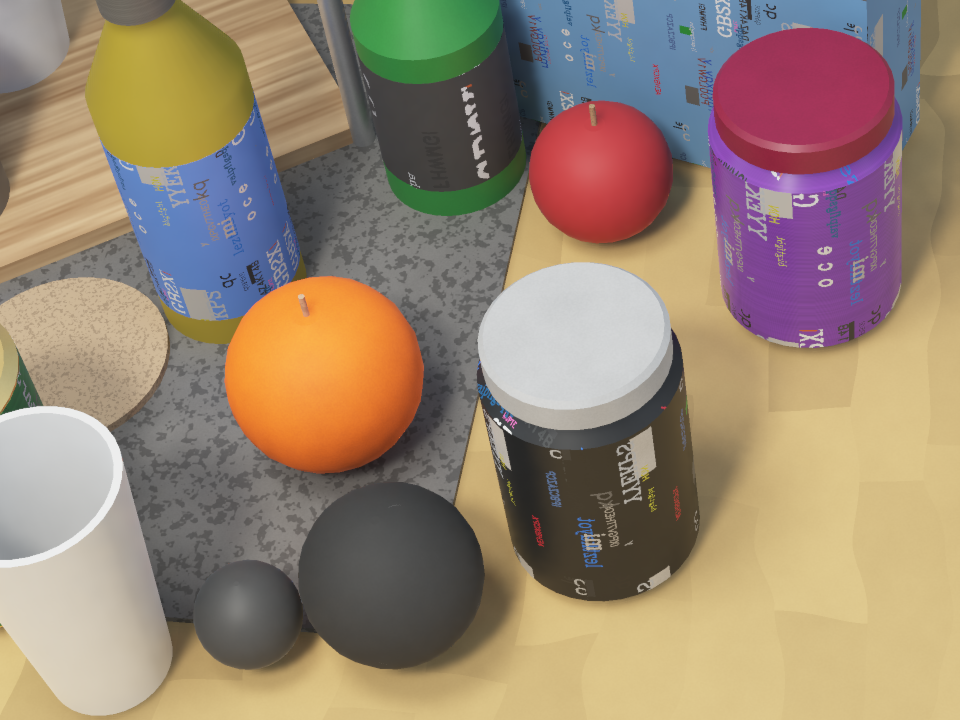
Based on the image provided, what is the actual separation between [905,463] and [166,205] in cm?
30.0

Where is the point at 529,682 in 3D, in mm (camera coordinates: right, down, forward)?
(18, 116, 803)

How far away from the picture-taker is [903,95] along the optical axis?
0.919 metres

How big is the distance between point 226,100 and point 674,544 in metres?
0.236

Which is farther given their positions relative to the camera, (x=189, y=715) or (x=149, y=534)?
(x=149, y=534)

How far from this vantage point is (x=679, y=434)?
2.531 feet

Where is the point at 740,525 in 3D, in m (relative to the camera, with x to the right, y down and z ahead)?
(0.098, 0.062, 0.834)

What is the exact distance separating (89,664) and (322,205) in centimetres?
26.5

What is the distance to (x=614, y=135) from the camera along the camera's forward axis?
90.0cm

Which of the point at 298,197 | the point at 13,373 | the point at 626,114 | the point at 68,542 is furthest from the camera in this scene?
the point at 298,197

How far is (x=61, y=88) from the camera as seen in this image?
1031 mm

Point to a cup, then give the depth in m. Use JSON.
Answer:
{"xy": [86, 581], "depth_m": 0.746}

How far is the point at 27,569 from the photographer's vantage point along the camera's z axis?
2.388 ft

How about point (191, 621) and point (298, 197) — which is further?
point (298, 197)

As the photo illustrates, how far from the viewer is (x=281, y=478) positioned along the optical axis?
2.872ft

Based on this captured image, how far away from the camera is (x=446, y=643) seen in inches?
30.83

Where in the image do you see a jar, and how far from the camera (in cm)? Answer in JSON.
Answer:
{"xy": [589, 430], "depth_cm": 74.4}

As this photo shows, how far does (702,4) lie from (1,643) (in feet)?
1.208

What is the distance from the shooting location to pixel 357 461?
84.6 centimetres
